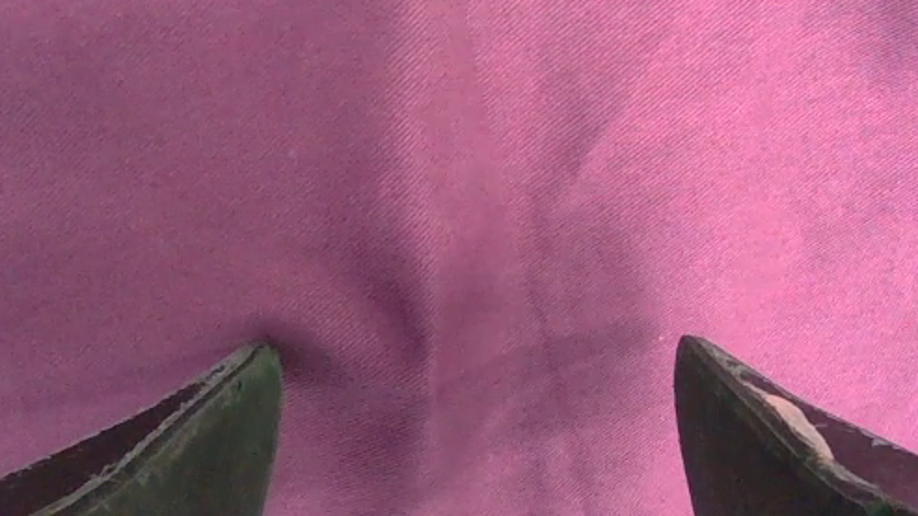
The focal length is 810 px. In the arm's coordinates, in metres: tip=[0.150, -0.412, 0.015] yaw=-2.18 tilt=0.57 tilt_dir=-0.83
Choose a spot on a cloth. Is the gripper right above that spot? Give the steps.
Cloth: pixel (459, 97)
Spot straight below the gripper: (470, 343)
Error right in the image: about -0.001 m
Error up in the image: about 0.047 m
Image right, in the arm's axes = (cos(yaw), sin(yaw)) = (cos(-2.18), sin(-2.18)) = (-0.572, -0.820)
Image up, in the arm's axes = (-sin(yaw), cos(yaw)) = (0.820, -0.572)
Move = error right * image right + error up * image up = -0.001 * (-0.572, -0.820) + 0.047 * (0.820, -0.572) = (0.039, -0.026) m
Goal = tip + move = (0.150, -0.412) + (0.039, -0.026) = (0.189, -0.438) m
Length of the move = sqrt(0.039^2 + (-0.026)^2) = 0.047 m
Lined up (within 0.02 m)? 0.047 >= 0.02, so no
